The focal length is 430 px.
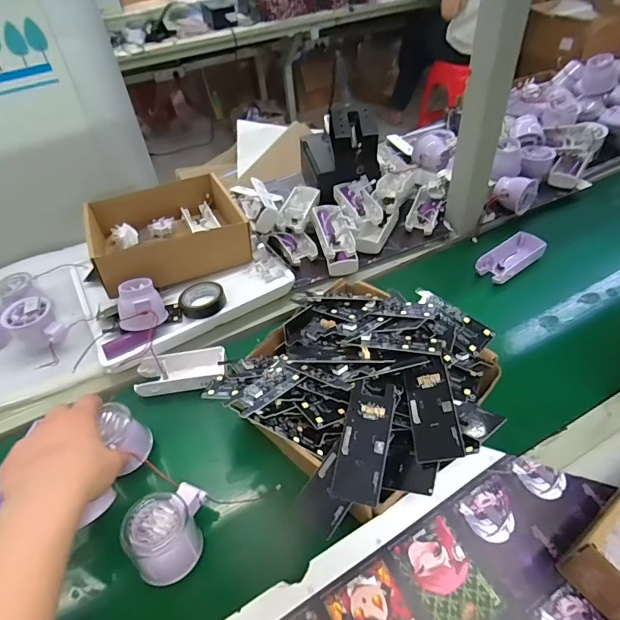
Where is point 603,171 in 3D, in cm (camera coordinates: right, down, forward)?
(52.4, -24.7, 76.5)

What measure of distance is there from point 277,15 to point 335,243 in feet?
5.322

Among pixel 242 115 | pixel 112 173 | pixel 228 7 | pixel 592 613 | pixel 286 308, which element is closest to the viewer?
pixel 592 613

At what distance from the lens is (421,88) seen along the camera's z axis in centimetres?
231.7

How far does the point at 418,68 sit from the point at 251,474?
2370mm

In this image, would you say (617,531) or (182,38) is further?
(182,38)

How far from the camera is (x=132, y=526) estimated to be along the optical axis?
368mm

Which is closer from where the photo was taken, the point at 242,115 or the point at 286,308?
the point at 286,308

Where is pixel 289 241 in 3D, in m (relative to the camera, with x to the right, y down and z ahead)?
(-0.031, -0.105, 0.658)

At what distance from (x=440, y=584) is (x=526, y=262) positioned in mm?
454

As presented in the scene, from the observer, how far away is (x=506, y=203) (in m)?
0.687

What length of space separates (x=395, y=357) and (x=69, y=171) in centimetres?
60.3

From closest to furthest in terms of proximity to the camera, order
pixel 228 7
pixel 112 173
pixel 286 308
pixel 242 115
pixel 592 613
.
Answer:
pixel 592 613
pixel 286 308
pixel 112 173
pixel 228 7
pixel 242 115

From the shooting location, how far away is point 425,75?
7.297 feet

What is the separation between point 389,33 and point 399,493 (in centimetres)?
250.6

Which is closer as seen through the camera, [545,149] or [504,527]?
[504,527]

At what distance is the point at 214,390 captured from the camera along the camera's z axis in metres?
0.429

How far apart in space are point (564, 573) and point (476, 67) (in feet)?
1.792

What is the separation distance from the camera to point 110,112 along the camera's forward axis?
26.01 inches

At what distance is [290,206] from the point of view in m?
0.681

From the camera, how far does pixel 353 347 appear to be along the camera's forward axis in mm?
430

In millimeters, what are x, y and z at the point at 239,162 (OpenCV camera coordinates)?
(-266, -560, 1614)

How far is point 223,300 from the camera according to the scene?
0.574 meters
